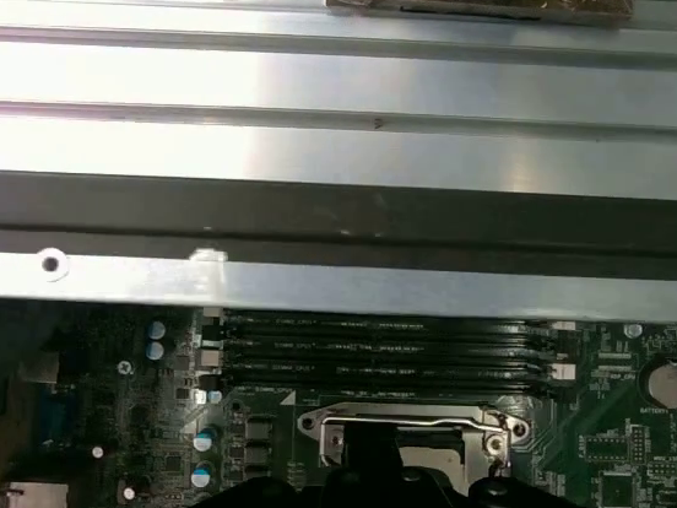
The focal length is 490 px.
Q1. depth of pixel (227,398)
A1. Approximately 21.5 cm

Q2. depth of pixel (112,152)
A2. Approximately 24.5 cm

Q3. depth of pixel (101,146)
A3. Approximately 24.5 cm

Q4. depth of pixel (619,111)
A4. Approximately 25.4 cm

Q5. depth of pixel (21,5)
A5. Approximately 25.0 cm

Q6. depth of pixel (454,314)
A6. Approximately 7.1 cm

